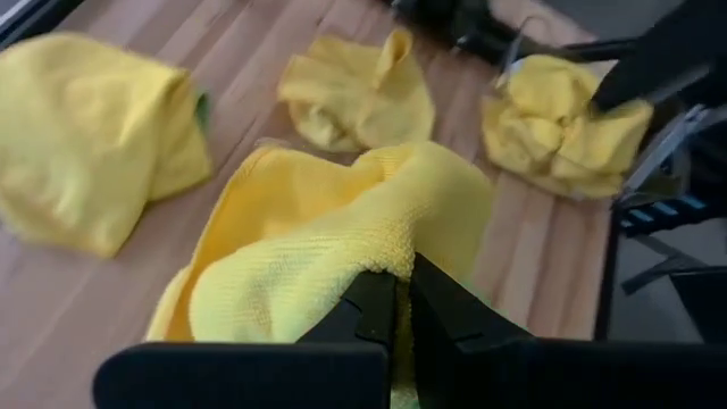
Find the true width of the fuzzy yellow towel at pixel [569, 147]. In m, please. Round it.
0.19
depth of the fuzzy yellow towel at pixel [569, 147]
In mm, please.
449
